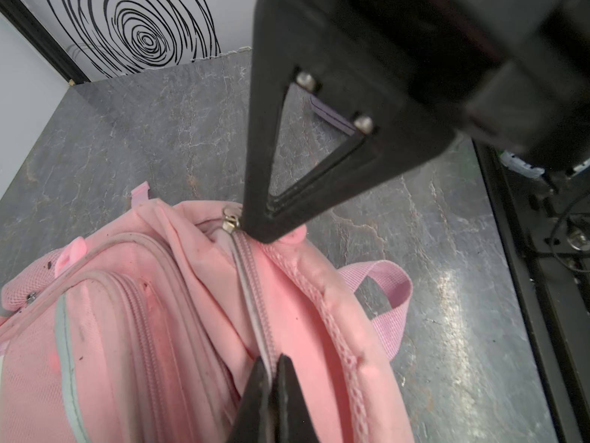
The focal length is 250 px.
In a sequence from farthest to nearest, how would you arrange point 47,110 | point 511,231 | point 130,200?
1. point 47,110
2. point 130,200
3. point 511,231

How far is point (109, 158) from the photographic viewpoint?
0.38 m

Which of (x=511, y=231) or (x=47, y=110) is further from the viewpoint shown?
(x=47, y=110)

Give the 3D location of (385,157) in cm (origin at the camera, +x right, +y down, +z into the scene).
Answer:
(2.8, -1.9, 8.2)

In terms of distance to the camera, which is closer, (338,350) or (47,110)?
(338,350)

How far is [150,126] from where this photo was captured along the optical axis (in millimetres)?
398

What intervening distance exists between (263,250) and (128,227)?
0.12 meters

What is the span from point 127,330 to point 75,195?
14.07 inches

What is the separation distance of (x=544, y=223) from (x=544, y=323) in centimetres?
7.9

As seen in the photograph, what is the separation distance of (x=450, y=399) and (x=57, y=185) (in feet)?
1.85

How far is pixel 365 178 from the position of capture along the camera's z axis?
0.09 metres

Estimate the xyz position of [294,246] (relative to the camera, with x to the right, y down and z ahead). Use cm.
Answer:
(-0.1, 1.1, 11.5)

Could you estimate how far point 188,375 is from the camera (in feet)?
0.38

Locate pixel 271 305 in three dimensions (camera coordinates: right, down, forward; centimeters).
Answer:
(-1.0, 3.2, 10.1)

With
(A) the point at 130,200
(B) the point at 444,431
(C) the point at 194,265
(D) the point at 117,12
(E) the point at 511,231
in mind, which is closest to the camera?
(C) the point at 194,265

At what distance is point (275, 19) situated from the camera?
6.4 cm

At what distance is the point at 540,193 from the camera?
247mm

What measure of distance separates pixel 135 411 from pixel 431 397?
20.6cm

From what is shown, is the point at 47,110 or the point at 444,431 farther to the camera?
the point at 47,110

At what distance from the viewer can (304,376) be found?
9.6cm

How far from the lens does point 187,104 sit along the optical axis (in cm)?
40.5

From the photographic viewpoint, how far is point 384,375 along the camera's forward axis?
0.10 metres
